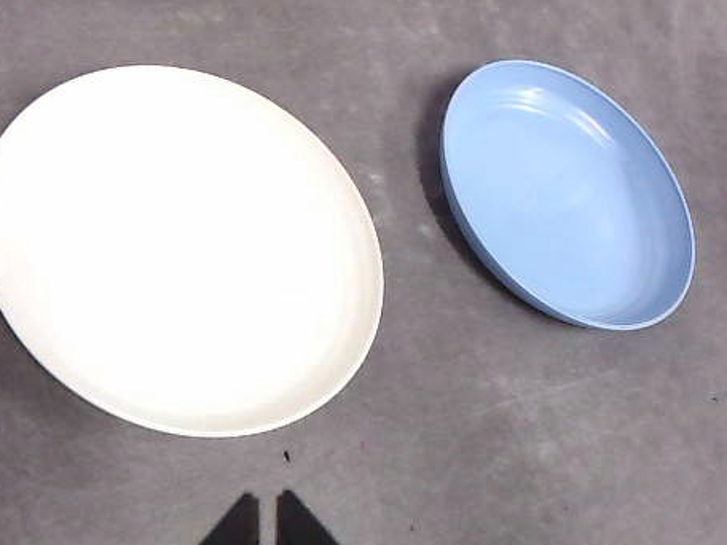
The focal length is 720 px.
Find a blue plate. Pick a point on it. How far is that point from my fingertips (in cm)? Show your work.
Where the fingertips would meet: pixel (274, 514), depth ≈ 12.3 cm
Blue plate: pixel (569, 195), depth ≈ 49.9 cm
Ahead = object depth - fingertip depth = 49.9 - 12.3 = 37.6 cm
Right of the fingertips ≈ 20.6 cm
Down from the fingertips ≈ -12.9 cm
Straight-line distance = √(ahead² + right² + down²) = √(37.6² + 20.6² + (-12.9)²) = 44.8 cm
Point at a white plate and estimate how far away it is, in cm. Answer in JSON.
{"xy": [179, 247], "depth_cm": 37.1}
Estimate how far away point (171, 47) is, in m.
0.424
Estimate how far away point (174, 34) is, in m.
0.429
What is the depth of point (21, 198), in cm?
33.9
